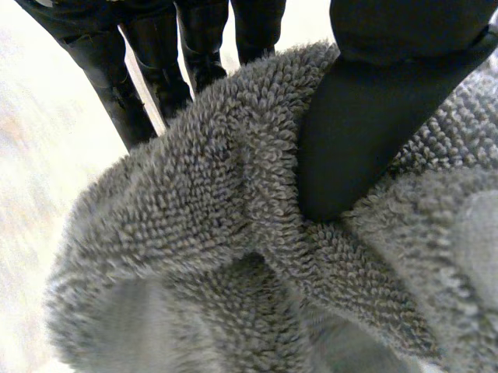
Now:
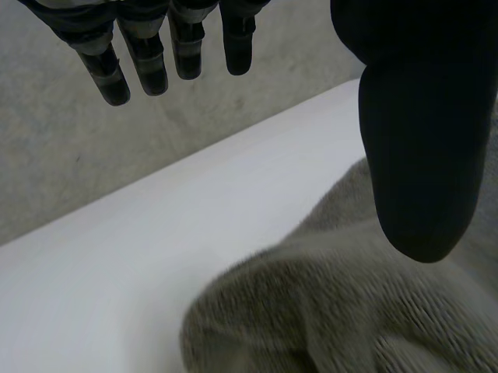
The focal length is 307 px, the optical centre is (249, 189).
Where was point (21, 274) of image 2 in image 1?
out of view
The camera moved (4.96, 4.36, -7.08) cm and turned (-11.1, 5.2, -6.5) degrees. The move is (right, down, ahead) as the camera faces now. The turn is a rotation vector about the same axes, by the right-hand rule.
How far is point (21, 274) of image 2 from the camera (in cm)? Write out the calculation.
Same point in image 1: out of view, so can't triangulate
Estimated depth ≈ 52.9 cm
